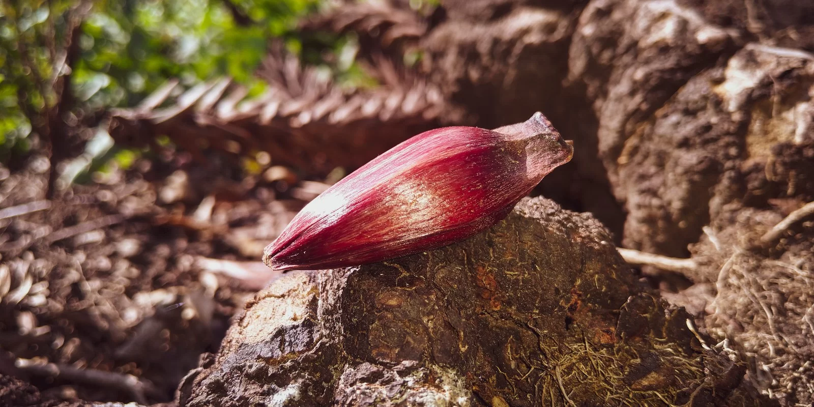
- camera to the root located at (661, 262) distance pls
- The depth of the root located at (661, 262) is 141 mm.
